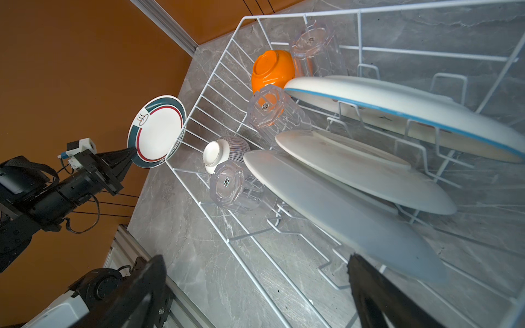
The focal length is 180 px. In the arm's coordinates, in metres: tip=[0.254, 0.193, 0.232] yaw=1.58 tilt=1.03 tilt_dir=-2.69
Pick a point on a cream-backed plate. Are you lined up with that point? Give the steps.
Cream-backed plate: at (389, 103)
Where the gripper would land if it went straight down: (343, 252)
Offset right in the picture ≈ 0.077 m
Offset up in the picture ≈ 0.081 m
Picture right, in the arm's axes = (cos(yaw), sin(yaw)) = (cos(1.58), sin(1.58)) = (-0.009, 1.000)
Picture up, in the arm's axes = (-sin(yaw), cos(yaw)) = (-1.000, -0.009)
Move = offset right · picture right + offset up · picture up = 0.077 · (-0.009, 1.000) + 0.081 · (-1.000, -0.009) = (-0.082, 0.076) m
Target = tip + move = (0.254, 0.193) + (-0.082, 0.076) = (0.172, 0.269) m
Distance to move = √((-0.082)² + 0.076²) = 0.112 m
Lined up (within 0.02 m)? 0.112 ≥ 0.02, so no
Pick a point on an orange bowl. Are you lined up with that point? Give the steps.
Orange bowl: at (274, 71)
Where the gripper would land if it went straight down: (343, 252)
Offset right in the picture ≈ -0.053 m
Offset up in the picture ≈ 0.289 m
Picture right, in the arm's axes = (cos(yaw), sin(yaw)) = (cos(1.58), sin(1.58)) = (-0.009, 1.000)
Picture up, in the arm's axes = (-sin(yaw), cos(yaw)) = (-1.000, -0.009)
Move = offset right · picture right + offset up · picture up = -0.053 · (-0.009, 1.000) + 0.289 · (-1.000, -0.009) = (-0.289, -0.056) m
Target = tip + move = (0.254, 0.193) + (-0.289, -0.056) = (-0.035, 0.137) m
Distance to move = √((-0.289)² + (-0.056)²) = 0.294 m
Lined up (within 0.02 m)? 0.294 ≥ 0.02, so no
